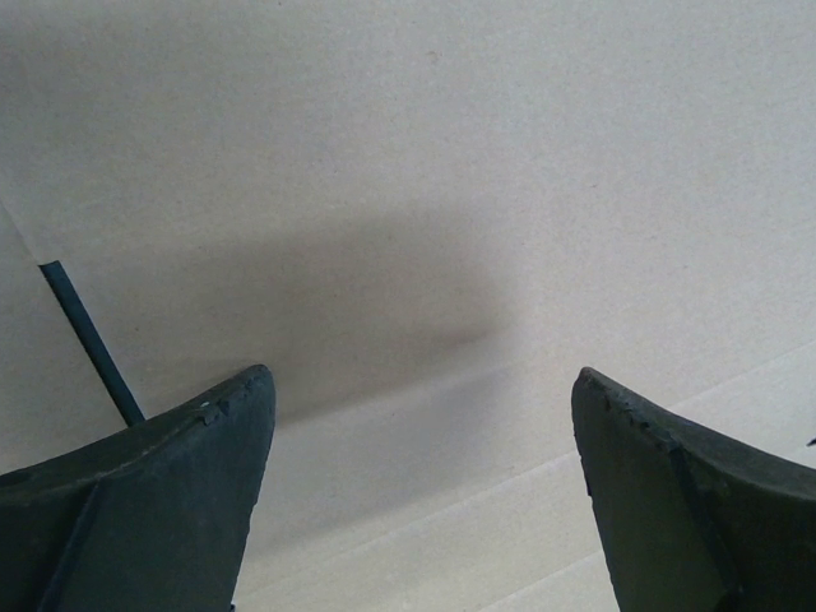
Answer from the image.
tool tip to the slit at (55, 273) ... 90 millimetres
